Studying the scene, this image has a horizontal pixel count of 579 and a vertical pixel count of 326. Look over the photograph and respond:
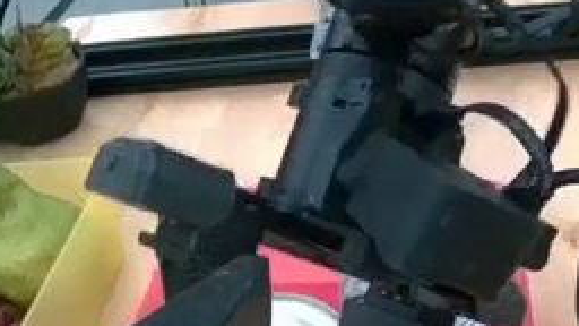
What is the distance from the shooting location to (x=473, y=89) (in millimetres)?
587

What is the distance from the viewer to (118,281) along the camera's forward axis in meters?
0.47

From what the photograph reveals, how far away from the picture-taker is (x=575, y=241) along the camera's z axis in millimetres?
433

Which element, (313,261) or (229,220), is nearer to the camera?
(229,220)

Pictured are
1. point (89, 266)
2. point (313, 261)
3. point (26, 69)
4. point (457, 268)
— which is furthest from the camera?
point (26, 69)

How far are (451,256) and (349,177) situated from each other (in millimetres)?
50

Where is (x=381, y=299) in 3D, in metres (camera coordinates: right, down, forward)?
(0.038, 0.055, 0.297)

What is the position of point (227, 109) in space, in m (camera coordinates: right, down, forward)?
(-0.051, -0.045, 0.623)

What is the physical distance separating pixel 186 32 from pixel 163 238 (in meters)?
0.51

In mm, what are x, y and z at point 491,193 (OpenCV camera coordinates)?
(65, 10, 229)

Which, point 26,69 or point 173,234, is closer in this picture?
point 173,234

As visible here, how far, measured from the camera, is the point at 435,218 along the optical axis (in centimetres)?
21.8

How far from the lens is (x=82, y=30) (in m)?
0.78

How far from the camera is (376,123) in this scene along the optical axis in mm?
262

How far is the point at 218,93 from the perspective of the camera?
2.120 ft

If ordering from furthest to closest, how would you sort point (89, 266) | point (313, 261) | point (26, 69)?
point (26, 69), point (89, 266), point (313, 261)

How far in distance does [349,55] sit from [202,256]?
0.09 meters

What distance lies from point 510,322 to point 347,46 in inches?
5.14

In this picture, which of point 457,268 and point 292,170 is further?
point 292,170

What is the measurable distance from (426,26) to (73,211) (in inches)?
11.14

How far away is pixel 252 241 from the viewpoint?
24.6 cm

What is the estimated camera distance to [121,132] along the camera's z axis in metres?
0.62

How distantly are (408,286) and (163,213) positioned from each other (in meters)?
0.10
